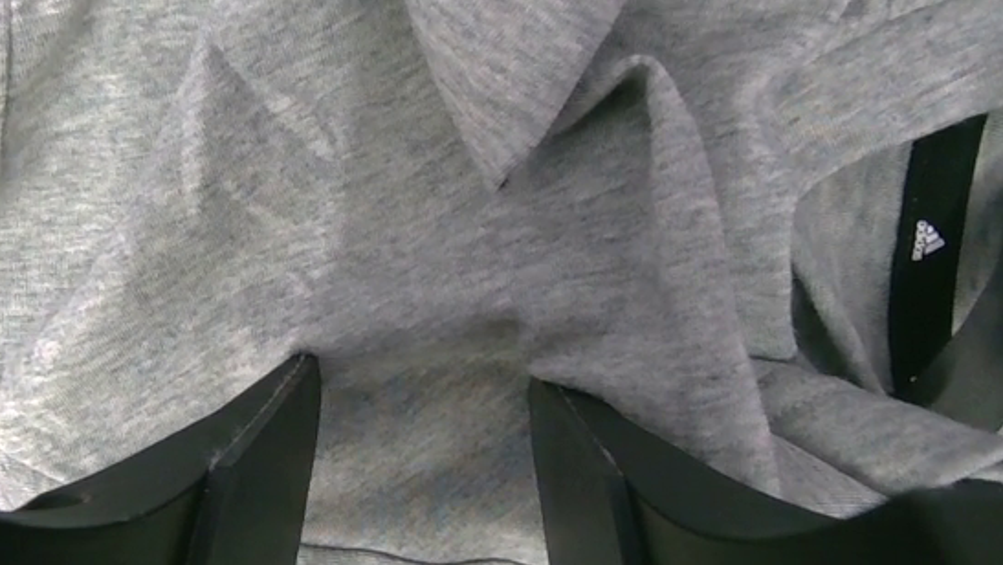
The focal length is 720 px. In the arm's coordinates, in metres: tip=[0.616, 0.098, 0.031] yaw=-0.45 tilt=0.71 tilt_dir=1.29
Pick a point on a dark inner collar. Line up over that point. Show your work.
Dark inner collar: at (936, 259)
Where the gripper would land: (420, 372)
Gap right in the image ≈ 0.095 m
Gap up in the image ≈ 0.026 m
Image right, in the arm's axes = (cos(yaw), sin(yaw)) = (cos(-0.45), sin(-0.45)) = (0.900, -0.435)
Image up, in the arm's axes = (-sin(yaw), cos(yaw)) = (0.435, 0.900)
Move = gap right * image right + gap up * image up = 0.095 * (0.900, -0.435) + 0.026 * (0.435, 0.900) = (0.097, -0.018) m
Goal = tip + move = (0.616, 0.098) + (0.097, -0.018) = (0.713, 0.080) m
Length of the move = sqrt(0.097^2 + (-0.018)^2) = 0.099 m
Lined up already (within 0.02 m)? 0.099 >= 0.02, so no
